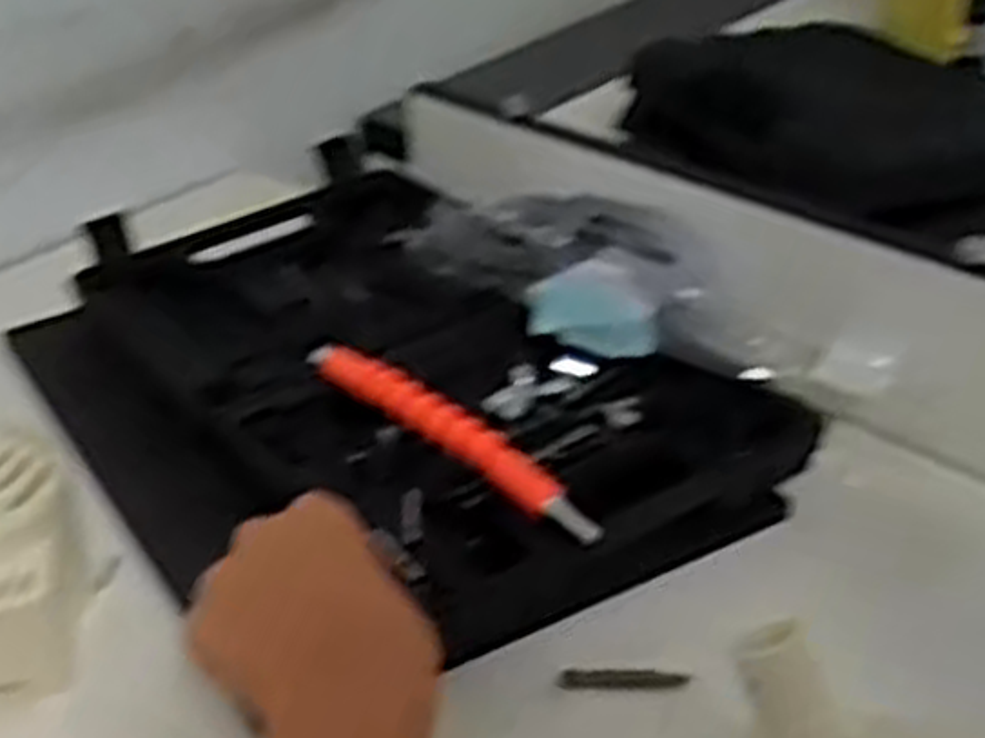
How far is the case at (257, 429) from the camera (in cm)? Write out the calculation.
Endpoints: (85, 223), (679, 563)
Real span: about 32.5 cm
Apparent span = sqrt((679 - 85)^2 + (563 - 223)^2) = 684 px
Focal length: about 1410 px
Distance from the camera = focal length * real span / apparent span = 1410 * 32.5 / 684 = 67.0 cm
